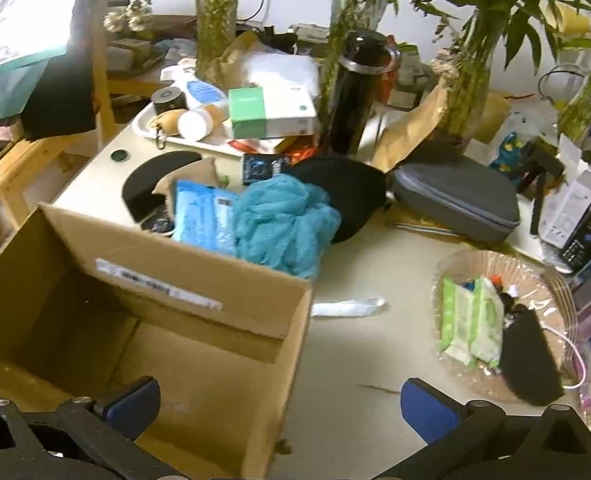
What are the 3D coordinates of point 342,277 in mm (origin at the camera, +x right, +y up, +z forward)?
(62, -49, 483)

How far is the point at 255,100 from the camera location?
1.864ft

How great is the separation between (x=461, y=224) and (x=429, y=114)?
17.3 cm

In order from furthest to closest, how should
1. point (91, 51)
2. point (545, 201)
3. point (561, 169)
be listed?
point (91, 51), point (545, 201), point (561, 169)

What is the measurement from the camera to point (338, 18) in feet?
1.774

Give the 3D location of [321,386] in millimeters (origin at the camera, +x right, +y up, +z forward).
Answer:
(29, -160, 384)

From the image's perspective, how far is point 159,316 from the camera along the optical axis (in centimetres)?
37.3

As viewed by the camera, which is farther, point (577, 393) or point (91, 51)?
point (91, 51)

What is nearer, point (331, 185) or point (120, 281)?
point (120, 281)

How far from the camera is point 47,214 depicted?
29.0cm

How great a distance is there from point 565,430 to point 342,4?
0.628 meters

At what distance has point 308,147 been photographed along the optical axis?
621 mm

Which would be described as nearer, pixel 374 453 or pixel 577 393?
pixel 374 453

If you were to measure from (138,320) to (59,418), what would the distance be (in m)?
0.349

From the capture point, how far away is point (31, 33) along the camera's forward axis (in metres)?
0.539

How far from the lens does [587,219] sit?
0.481 m

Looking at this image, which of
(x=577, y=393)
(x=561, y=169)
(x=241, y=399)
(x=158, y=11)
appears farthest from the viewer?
(x=158, y=11)

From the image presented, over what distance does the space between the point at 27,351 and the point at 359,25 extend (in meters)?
0.643

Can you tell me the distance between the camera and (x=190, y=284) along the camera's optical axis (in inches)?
11.79

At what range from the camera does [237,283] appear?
284 millimetres

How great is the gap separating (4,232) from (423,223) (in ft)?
4.116

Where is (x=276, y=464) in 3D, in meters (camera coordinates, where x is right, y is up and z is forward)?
(-0.018, -0.225, 0.323)

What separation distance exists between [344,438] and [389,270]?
23.9 cm
